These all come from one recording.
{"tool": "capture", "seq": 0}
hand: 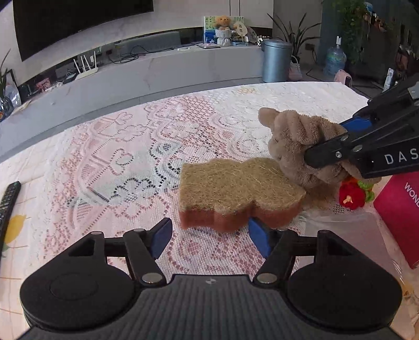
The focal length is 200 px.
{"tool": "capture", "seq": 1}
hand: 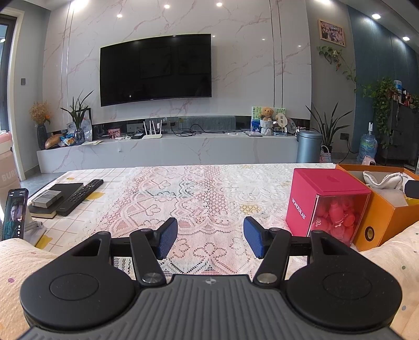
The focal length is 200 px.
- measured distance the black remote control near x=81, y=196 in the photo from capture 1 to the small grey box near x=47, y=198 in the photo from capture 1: 11cm.
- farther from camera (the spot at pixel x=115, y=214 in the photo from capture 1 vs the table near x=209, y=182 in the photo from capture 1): The table near x=209, y=182 in the photo from capture 1.
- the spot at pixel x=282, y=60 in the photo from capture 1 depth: 178cm.
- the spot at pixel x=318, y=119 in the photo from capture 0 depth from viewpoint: 13cm.
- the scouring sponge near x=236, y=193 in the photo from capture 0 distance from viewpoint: 16cm.
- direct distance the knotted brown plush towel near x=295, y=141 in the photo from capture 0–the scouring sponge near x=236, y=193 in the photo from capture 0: 6cm.
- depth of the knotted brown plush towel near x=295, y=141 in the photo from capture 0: 15cm.
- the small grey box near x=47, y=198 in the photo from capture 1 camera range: 41cm.
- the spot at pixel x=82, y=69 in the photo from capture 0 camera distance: 118cm.
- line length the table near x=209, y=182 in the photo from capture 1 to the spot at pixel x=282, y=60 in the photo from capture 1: 194cm.
